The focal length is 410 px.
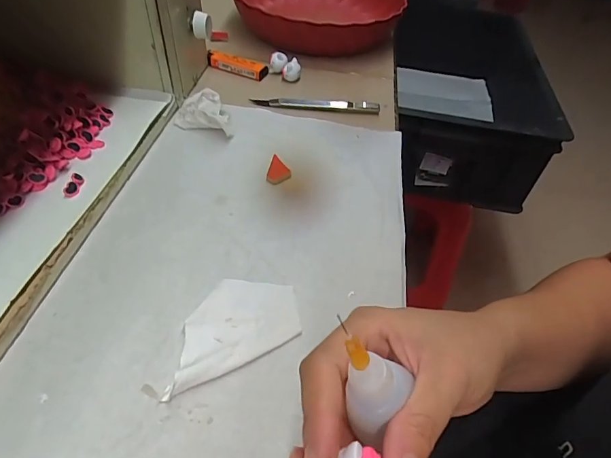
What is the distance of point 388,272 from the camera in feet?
1.02

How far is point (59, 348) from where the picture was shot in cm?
26.0

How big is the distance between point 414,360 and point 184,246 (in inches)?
8.30

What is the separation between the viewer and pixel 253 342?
27.0cm

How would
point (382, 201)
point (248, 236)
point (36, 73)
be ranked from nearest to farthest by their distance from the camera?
point (248, 236) < point (382, 201) < point (36, 73)

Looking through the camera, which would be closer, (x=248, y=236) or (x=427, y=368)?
(x=427, y=368)

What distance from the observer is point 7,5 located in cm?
37.9

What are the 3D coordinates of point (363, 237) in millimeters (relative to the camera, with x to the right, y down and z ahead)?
(48, 7, 336)

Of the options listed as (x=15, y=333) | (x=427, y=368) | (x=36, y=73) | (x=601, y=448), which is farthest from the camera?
(x=36, y=73)

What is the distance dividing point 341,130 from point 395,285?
0.21m

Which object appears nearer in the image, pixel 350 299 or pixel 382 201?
pixel 350 299

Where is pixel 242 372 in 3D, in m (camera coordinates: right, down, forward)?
(-0.039, 0.089, 0.257)

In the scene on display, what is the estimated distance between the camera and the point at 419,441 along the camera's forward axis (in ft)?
0.48

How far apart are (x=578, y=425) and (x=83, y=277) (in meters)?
0.33

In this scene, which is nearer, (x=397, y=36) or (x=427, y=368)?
(x=427, y=368)

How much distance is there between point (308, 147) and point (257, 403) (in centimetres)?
25.7

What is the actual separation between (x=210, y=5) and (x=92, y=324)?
0.58m

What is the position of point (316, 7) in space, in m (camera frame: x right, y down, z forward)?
(0.019, -0.376, 0.708)

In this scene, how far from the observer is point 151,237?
329mm

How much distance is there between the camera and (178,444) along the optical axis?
0.750 ft

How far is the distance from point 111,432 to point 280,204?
0.20 m

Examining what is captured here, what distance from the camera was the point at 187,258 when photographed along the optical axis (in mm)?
317

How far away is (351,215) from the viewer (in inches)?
13.88
